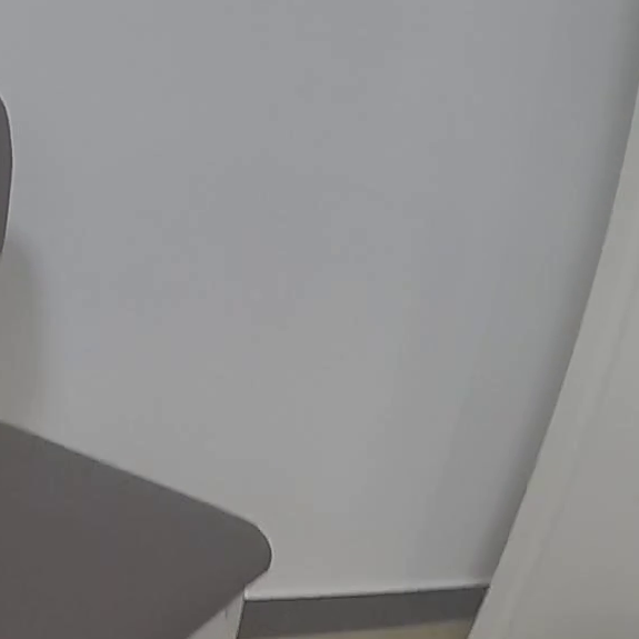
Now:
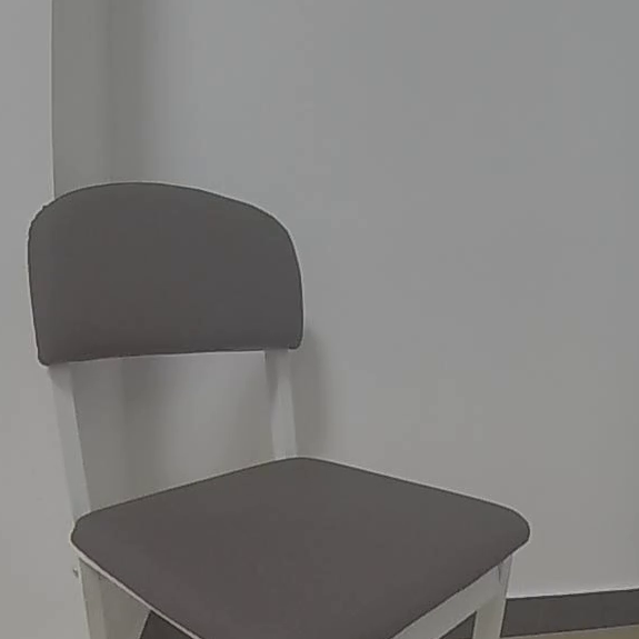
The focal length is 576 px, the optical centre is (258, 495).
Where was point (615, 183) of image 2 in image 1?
[434, 142]
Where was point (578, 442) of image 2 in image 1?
[344, 429]
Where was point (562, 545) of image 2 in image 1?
[310, 541]
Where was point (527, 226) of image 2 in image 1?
[323, 166]
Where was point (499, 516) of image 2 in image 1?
[236, 535]
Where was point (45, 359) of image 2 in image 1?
out of view
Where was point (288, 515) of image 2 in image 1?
out of view
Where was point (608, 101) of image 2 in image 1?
[447, 50]
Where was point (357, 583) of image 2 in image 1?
out of view
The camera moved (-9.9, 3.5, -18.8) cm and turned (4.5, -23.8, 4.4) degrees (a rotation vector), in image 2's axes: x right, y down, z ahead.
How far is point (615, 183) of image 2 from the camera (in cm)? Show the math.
In image 1: (434, 142)
Lens distortion: too large to triangulate
Depth by eye ≈ 84.0 cm
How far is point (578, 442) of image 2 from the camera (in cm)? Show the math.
In image 1: (344, 429)
Lens distortion: too large to triangulate
Depth by eye ≈ 99.4 cm
